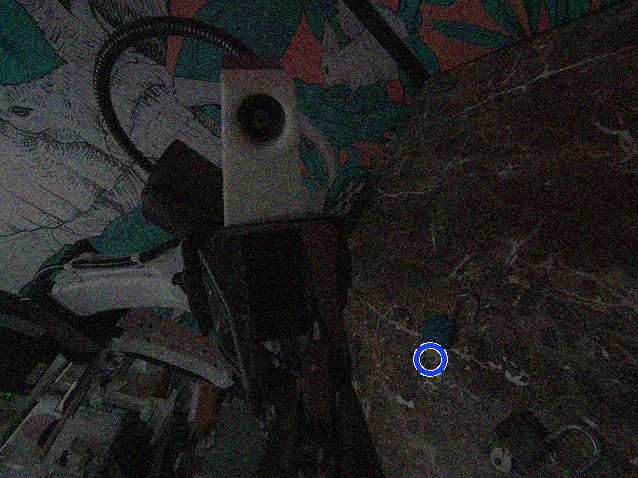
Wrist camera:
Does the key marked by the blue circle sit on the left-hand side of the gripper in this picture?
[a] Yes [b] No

b

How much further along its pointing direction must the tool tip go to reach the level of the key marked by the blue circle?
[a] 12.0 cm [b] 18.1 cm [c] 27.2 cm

b

